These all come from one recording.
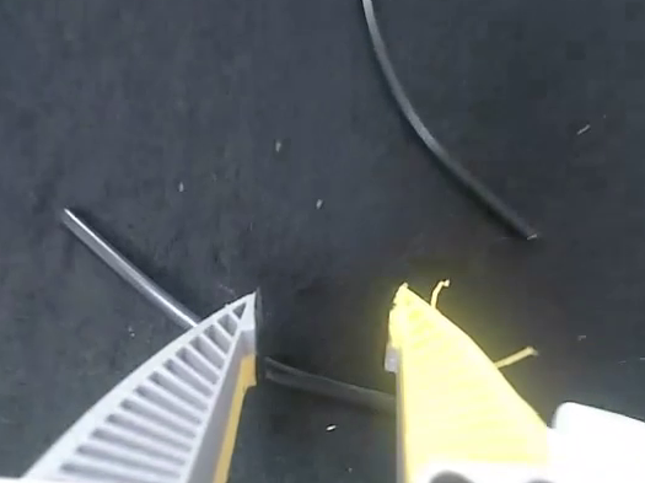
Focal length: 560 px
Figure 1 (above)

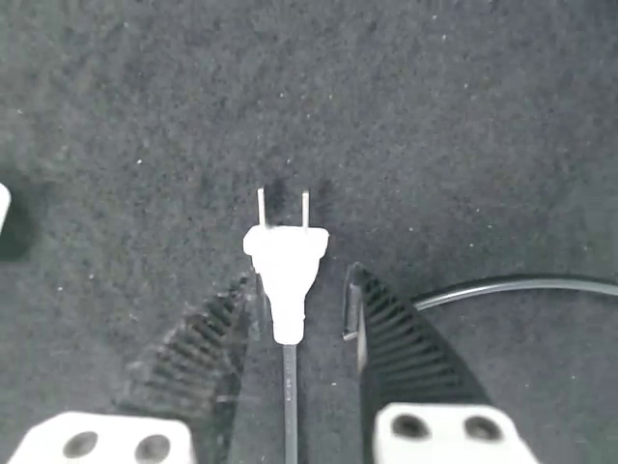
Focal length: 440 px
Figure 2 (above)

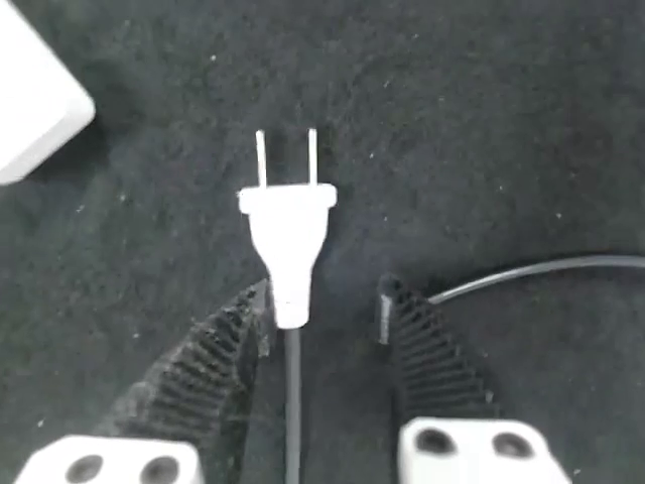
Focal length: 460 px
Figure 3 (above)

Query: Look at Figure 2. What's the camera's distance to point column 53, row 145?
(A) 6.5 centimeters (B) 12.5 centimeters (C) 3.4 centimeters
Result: B
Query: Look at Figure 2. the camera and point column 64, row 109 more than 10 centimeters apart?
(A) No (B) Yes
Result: B
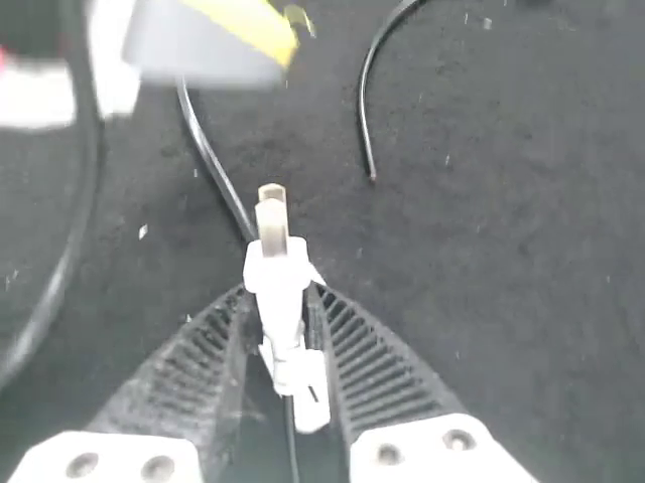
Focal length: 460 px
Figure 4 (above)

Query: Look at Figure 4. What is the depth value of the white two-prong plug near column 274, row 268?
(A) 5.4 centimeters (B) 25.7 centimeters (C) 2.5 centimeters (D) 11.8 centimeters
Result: D
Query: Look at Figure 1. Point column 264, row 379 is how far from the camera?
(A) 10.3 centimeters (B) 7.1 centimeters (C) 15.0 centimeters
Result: C
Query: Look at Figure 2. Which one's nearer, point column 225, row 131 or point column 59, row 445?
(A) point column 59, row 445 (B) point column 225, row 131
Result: A
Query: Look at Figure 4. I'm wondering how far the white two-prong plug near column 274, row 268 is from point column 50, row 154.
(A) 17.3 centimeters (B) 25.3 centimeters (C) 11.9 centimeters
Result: C
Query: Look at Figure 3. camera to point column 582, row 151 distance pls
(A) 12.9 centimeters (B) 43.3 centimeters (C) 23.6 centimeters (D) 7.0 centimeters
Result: A
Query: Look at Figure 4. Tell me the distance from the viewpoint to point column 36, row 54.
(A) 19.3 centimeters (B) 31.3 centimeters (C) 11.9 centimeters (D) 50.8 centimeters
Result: A
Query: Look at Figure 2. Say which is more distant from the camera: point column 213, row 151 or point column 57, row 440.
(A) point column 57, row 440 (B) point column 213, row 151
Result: B
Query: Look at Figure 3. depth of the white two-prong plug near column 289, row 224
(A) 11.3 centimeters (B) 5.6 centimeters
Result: A
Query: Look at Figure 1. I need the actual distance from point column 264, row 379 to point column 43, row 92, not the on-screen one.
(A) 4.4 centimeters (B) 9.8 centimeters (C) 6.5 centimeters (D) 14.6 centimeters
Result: B
